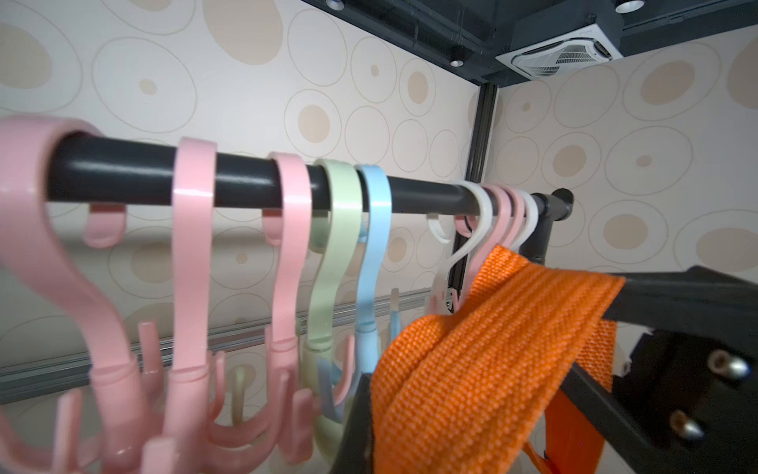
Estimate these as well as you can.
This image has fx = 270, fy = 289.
<question>How big is the pink strap @ column 193, row 165 along its longest side? In centimetres, please. Format: JSON</question>
<answer>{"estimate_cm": 7.1}</answer>
<question>Depth reading at the pink strap @ column 193, row 165? In centimetres, please. Format: JSON</question>
<answer>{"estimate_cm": 7.8}</answer>
